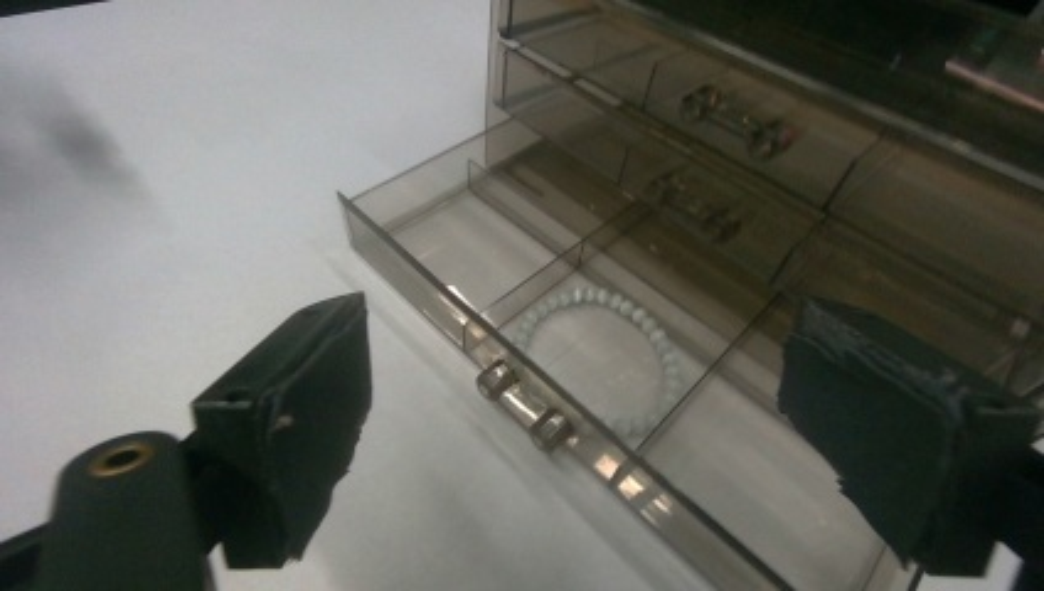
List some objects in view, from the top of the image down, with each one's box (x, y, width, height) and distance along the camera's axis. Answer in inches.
clear plastic drawer organizer: [342, 0, 702, 591], 9.6 in
white bead bracelet: [512, 288, 173, 148], 8.3 in

